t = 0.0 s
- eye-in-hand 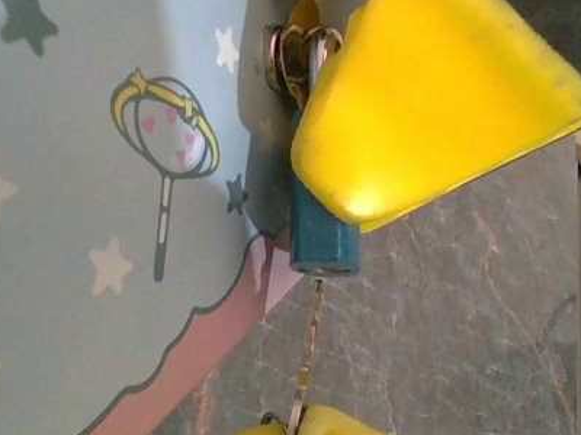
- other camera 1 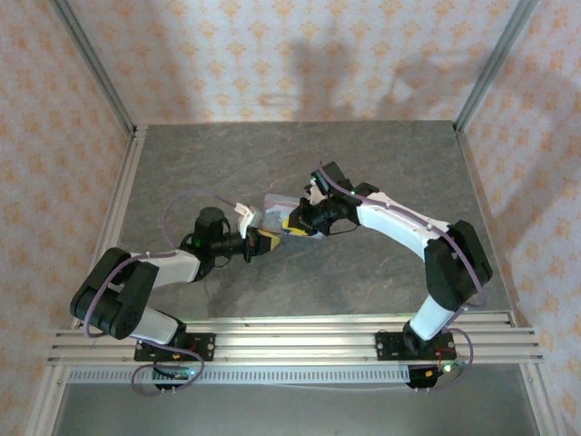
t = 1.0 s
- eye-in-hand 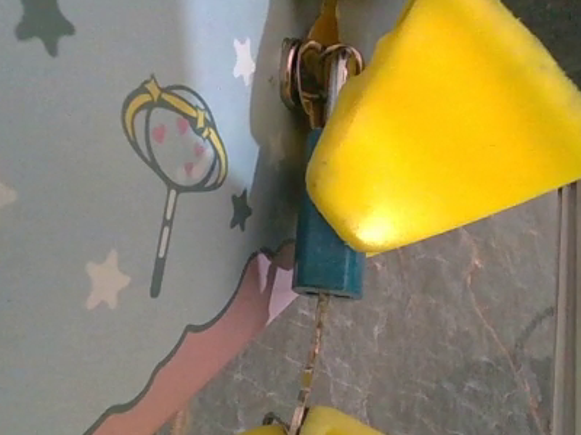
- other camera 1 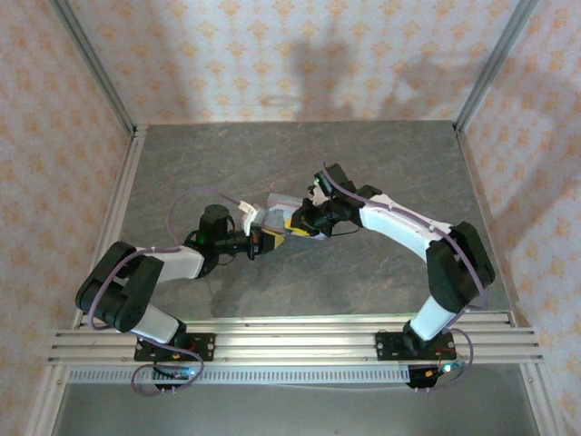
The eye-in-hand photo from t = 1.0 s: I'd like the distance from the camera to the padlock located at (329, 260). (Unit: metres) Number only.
0.095

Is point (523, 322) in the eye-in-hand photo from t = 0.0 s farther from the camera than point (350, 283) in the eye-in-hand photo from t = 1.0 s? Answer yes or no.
Yes

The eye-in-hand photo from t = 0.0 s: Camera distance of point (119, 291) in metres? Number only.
0.069

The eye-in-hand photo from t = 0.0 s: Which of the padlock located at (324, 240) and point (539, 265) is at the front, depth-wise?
padlock located at (324, 240)

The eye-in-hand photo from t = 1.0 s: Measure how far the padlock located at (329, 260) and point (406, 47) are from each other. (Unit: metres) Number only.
0.036

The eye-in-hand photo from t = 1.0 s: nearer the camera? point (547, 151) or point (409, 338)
point (547, 151)

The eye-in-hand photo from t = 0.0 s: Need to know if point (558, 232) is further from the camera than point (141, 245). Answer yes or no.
Yes

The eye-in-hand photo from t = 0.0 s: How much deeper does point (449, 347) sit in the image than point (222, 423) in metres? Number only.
0.096

